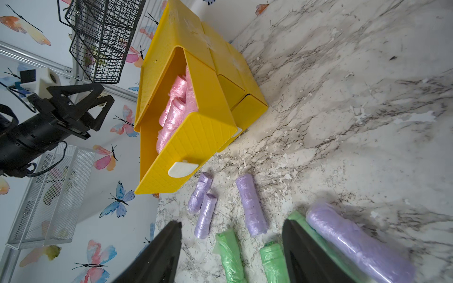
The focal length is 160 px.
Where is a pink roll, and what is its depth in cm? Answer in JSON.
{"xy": [178, 89], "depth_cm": 28.2}
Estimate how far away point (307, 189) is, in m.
0.266
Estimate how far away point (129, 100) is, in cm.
80.3
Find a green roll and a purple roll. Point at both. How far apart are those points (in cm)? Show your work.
Green roll: pixel (227, 247), depth: about 31.6 cm
Purple roll: pixel (255, 220), depth: about 28.8 cm
Offset in the image plane: about 8.1 cm
Depth offset = 31.6 - 28.8 = 2.8 cm
Distance = sqrt(offset in the image plane^2 + depth offset^2) = sqrt(8.1^2 + 2.8^2) = 8.6 cm
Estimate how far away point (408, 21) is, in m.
0.216
